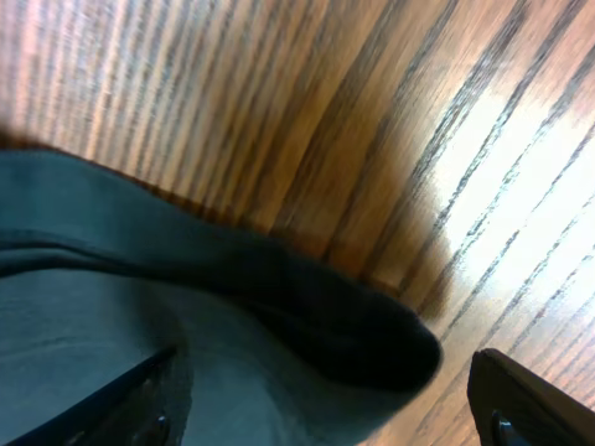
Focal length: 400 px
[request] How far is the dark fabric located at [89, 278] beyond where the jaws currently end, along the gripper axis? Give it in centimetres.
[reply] 0.5
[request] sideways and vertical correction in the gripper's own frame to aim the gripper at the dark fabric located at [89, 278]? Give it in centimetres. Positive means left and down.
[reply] [5.4, -2.2]
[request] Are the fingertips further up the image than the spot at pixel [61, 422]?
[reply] yes
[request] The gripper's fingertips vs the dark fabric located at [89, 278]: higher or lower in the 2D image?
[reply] lower
